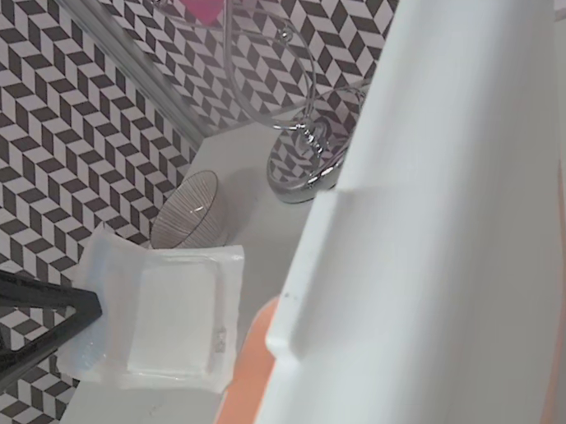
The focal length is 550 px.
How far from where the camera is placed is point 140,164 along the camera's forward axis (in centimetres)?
87.9

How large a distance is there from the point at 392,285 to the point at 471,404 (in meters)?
0.03

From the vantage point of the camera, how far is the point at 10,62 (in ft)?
2.46

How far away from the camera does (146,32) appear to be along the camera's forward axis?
32.59 inches

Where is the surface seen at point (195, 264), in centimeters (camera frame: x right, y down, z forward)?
(-5.5, 3.3, 34.8)

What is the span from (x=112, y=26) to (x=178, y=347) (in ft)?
2.04

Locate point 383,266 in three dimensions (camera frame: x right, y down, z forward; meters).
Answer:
(0.019, 0.011, 0.106)

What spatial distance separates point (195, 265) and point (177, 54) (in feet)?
1.79

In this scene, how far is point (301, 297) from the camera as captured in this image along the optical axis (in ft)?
0.34

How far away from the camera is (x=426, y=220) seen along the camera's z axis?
11.0 cm

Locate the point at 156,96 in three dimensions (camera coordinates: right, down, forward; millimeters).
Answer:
(-194, -155, 889)

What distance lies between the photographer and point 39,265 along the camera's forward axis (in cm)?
74.0

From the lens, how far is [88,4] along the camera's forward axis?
816mm

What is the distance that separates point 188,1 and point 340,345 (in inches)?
24.32

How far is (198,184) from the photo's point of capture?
709mm

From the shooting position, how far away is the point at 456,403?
0.327 feet

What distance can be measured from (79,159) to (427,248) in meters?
0.77

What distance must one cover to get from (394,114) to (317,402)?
0.203ft
